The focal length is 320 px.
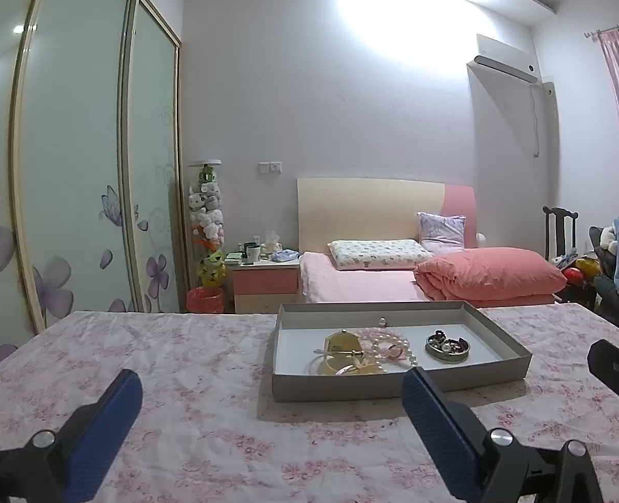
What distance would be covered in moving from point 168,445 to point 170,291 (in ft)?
6.335

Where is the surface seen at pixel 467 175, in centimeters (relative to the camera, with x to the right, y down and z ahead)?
(134.6, -66.4, 239.7)

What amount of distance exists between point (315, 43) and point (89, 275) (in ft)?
7.453

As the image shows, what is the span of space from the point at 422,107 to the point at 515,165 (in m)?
1.063

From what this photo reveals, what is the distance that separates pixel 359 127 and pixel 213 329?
2.173 m

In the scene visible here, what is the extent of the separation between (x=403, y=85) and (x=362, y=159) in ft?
2.492

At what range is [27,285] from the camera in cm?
64.5

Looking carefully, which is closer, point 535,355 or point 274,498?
point 274,498

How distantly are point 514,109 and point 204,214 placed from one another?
2939 mm

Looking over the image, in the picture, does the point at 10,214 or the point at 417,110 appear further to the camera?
the point at 417,110

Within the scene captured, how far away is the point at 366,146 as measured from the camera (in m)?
2.308

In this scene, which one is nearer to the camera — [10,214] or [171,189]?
[10,214]

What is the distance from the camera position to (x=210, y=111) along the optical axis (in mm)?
2168

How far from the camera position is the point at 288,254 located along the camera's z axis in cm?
220.4

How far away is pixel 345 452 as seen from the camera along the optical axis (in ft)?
0.754

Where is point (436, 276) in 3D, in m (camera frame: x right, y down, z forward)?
(0.620, 0.108, 1.454)

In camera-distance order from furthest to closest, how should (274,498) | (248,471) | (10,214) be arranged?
(10,214) > (248,471) > (274,498)

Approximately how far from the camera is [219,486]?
7.28 inches

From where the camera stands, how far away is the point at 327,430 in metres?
0.259

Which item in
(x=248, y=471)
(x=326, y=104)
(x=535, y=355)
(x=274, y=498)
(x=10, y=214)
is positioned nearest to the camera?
(x=274, y=498)

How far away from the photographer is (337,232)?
2.315 metres

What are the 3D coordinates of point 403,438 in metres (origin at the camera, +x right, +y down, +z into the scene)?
(0.091, 0.166, 0.243)

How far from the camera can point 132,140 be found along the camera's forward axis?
1.432 metres
